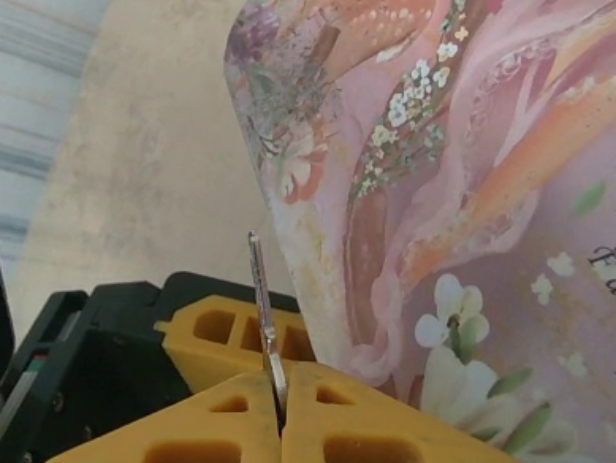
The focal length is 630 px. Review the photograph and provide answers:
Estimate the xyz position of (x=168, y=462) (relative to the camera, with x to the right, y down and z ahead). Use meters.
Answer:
(-0.016, 0.027, 0.075)

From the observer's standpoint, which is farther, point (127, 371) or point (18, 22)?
point (18, 22)

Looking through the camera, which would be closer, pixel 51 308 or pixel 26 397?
pixel 26 397

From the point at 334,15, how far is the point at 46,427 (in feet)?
0.372

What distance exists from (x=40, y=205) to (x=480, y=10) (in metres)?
0.571

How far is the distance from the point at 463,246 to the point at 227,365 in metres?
0.082

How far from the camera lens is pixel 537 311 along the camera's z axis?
84 millimetres

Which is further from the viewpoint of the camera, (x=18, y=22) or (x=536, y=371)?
(x=18, y=22)

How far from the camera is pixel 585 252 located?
0.262 ft

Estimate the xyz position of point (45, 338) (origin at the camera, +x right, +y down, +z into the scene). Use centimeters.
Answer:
(-7.1, 2.9, 16.9)

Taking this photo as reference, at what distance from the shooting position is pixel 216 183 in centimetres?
33.1

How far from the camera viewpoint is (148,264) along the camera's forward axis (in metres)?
0.376

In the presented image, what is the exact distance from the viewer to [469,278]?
0.093 metres

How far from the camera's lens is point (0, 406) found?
14.9 centimetres

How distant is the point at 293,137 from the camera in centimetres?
13.2

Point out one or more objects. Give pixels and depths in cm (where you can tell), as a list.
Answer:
- key (263,313)
- box lid (540,113): 8.8 cm

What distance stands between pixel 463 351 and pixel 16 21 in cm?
62.7

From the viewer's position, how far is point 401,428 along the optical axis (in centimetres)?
7.6
